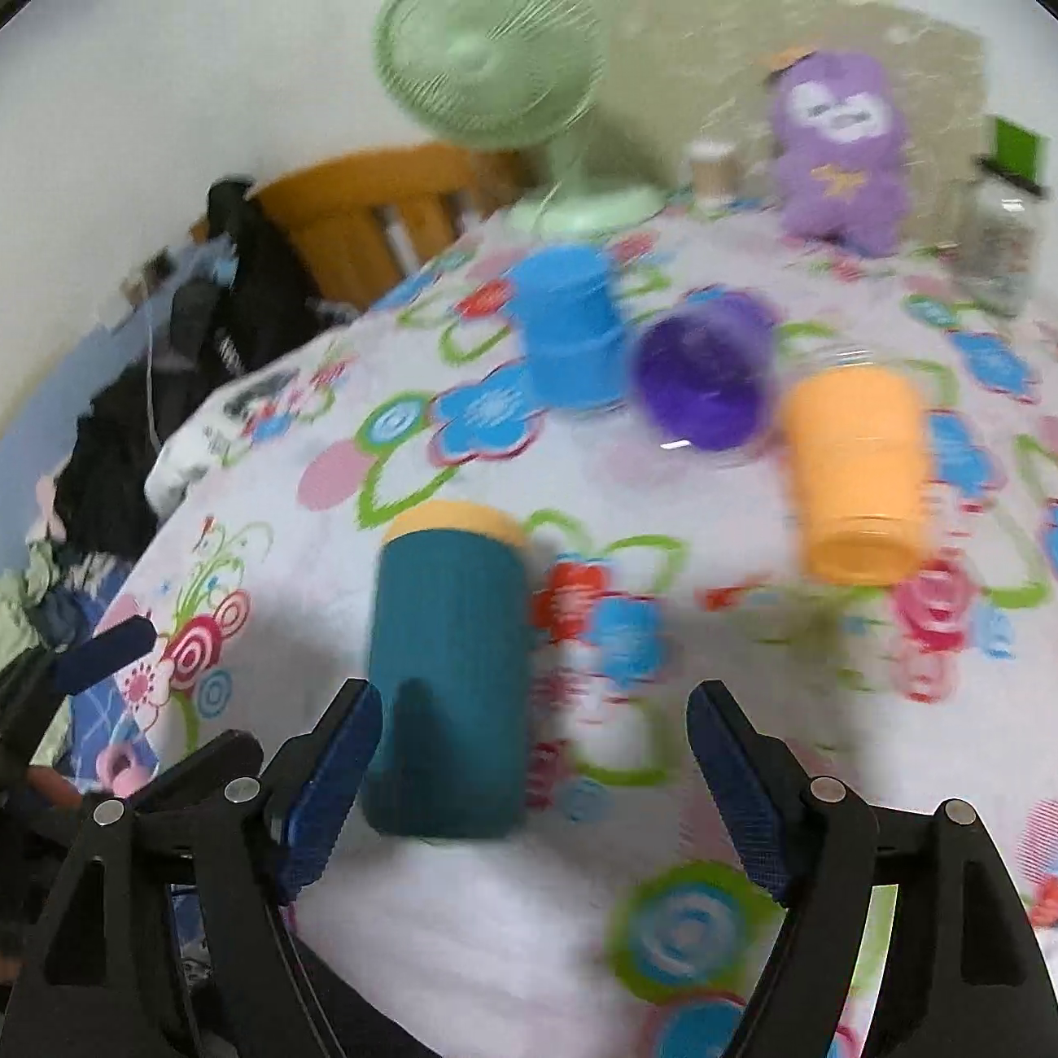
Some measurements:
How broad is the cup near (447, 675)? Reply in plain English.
The cup near (447, 675) has a width of 2.1 inches.
